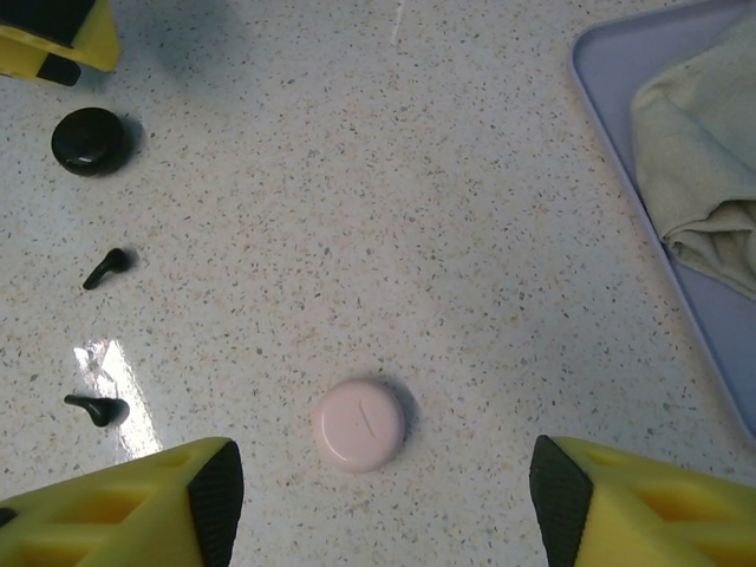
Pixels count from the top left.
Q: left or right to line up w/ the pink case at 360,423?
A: left
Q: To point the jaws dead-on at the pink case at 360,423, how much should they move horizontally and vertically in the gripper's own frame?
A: left: 1.2 centimeters / down: 10.0 centimeters
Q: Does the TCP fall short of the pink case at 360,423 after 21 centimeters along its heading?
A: nope
